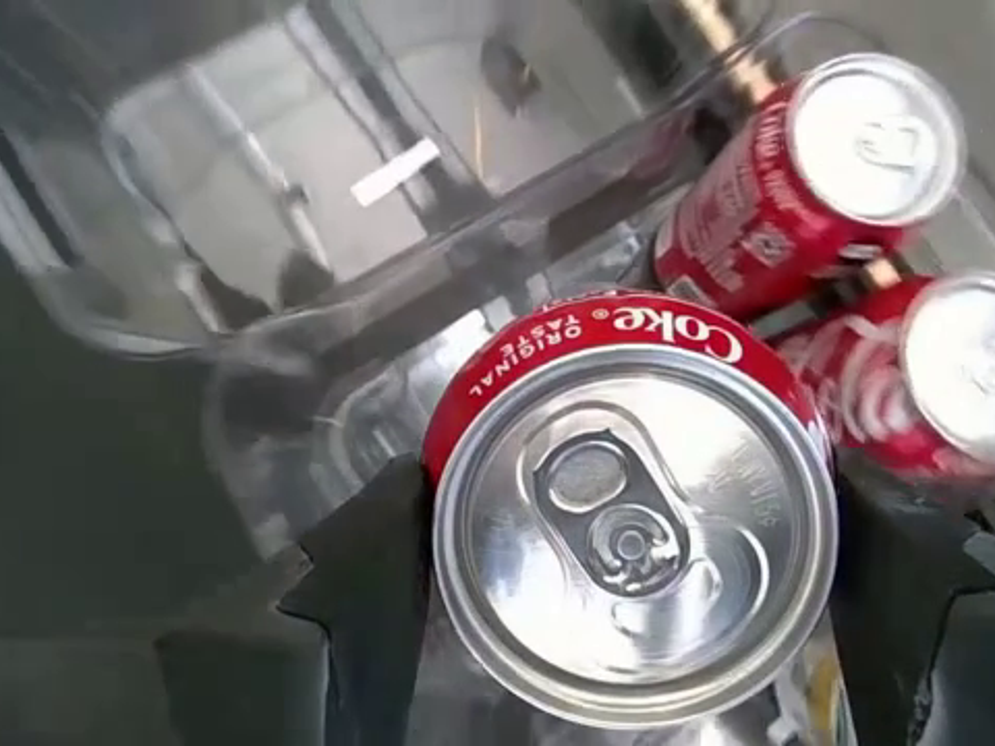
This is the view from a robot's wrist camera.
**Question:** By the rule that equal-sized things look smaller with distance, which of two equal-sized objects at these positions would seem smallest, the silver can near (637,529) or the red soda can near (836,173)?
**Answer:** the red soda can

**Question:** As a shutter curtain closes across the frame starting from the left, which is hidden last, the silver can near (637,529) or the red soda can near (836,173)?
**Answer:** the red soda can

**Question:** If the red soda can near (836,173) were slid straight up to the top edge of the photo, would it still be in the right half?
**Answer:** yes

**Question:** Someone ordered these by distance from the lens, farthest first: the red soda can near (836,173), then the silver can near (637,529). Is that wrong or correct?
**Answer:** correct

